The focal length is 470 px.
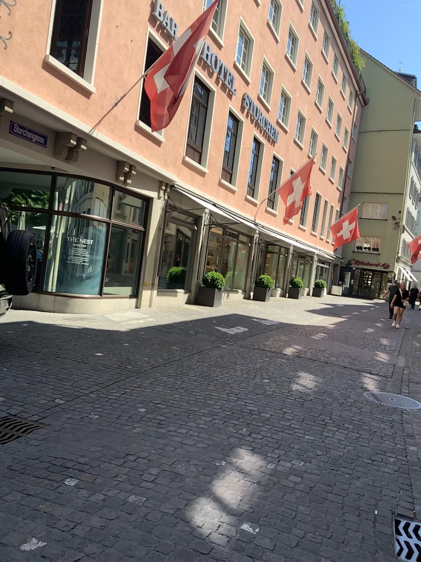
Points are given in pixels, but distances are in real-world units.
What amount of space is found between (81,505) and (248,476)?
3.73ft

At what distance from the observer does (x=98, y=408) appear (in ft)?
13.6

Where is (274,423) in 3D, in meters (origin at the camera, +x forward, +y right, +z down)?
(4.27, 0.57, 1.31)

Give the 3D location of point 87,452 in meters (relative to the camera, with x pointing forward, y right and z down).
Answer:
(3.20, -0.84, 1.18)

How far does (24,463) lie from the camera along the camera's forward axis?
116 inches

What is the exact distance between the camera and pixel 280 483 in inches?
123

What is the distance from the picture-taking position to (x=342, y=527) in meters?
2.70

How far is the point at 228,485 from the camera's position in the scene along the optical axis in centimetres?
296

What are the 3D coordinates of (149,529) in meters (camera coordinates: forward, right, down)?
(2.36, -0.31, 1.26)

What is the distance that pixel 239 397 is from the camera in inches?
195

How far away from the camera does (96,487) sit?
107 inches

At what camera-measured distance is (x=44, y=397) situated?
4312mm

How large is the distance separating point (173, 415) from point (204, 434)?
0.49 meters

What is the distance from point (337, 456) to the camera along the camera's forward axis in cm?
373
